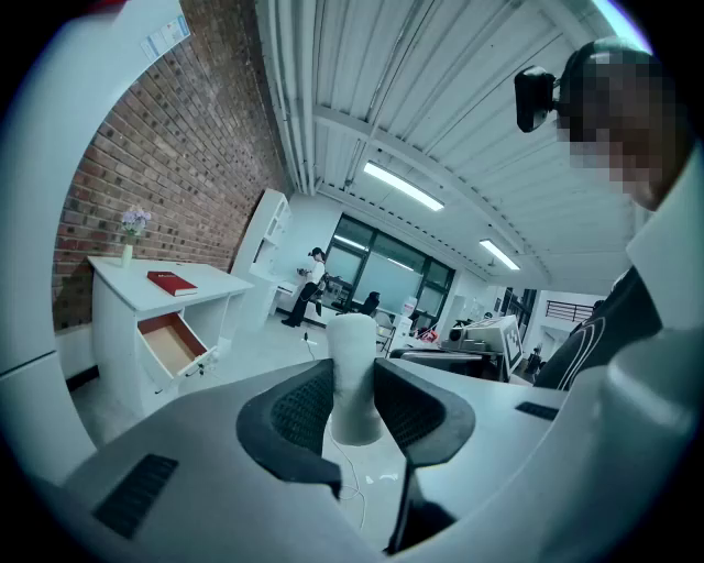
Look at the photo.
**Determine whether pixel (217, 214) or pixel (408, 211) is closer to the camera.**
pixel (217, 214)

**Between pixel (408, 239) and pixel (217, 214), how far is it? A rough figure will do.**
4.0 m

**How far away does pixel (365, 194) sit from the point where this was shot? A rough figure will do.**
3.4 m

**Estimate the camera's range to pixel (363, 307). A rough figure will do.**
3.4 m

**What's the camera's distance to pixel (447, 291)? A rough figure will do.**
4.5 m

